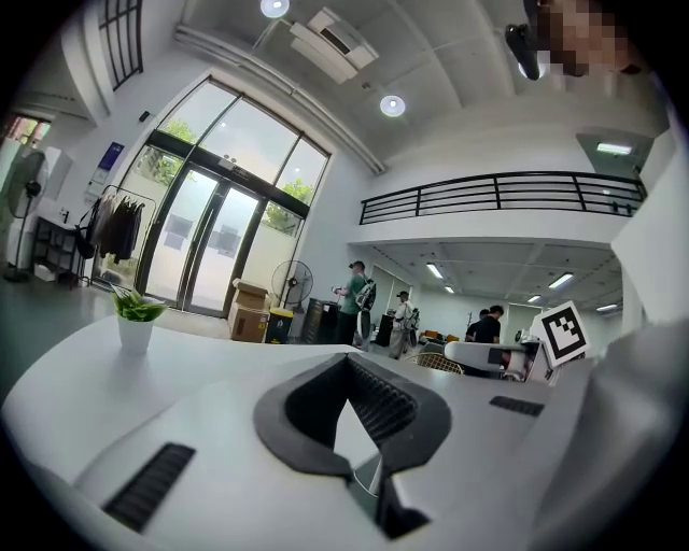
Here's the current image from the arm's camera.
> Say the depth of the surface at (303, 127).
2.85 meters
> Where along the depth axis is the surface at (444, 301), counting from the camera?
5.89 meters
> the surface at (349, 277) further from lens than the surface at (314, 318)
yes
